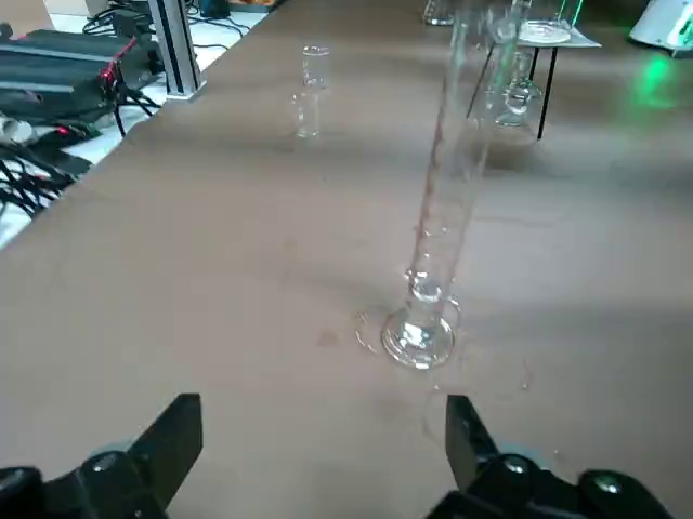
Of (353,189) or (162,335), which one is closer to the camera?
(162,335)

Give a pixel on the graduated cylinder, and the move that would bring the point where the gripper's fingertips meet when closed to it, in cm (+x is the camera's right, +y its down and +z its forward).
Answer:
(428, 293), offset (6.5, -3.1, 14.1)

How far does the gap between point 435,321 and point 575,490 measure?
0.749 feet

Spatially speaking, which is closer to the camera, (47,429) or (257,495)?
(257,495)

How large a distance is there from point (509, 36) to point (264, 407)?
27.0cm

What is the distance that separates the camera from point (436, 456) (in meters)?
0.28

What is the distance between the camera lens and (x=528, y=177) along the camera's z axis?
0.54 meters

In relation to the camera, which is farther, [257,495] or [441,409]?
[441,409]

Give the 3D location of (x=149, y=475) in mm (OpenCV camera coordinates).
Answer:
(-51, 54, 107)

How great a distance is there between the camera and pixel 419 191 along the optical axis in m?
0.51

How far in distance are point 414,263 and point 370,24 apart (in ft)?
3.30

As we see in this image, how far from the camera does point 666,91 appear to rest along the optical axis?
2.567 feet

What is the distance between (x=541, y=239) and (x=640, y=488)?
39.6 centimetres

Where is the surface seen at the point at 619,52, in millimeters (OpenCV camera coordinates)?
(622, -489, 954)

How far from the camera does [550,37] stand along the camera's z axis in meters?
0.56

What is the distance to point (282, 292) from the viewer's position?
1.256 feet

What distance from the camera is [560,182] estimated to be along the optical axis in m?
0.54

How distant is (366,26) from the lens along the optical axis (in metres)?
1.06
